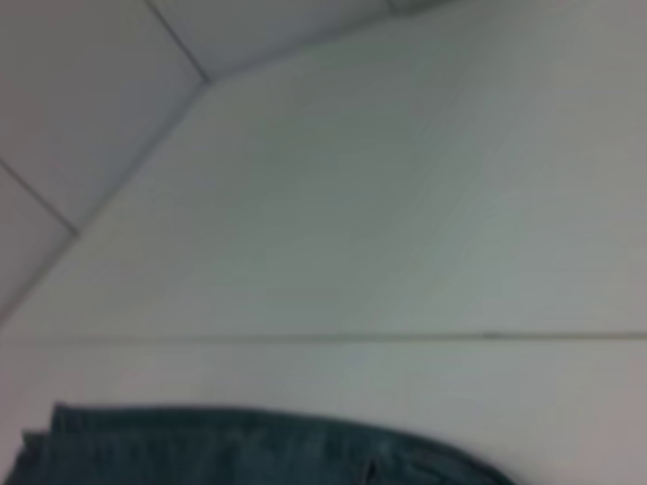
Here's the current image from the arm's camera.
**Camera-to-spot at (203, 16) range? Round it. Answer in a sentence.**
The spot at (203, 16) is at a depth of 114 cm.

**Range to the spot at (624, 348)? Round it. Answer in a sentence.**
The spot at (624, 348) lies at roughly 39 cm from the camera.

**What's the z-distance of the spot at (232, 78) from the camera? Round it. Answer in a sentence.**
The spot at (232, 78) lies at roughly 122 cm from the camera.

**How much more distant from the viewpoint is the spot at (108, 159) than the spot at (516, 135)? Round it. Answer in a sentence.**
The depth offset of the spot at (108, 159) relative to the spot at (516, 135) is 44 cm.

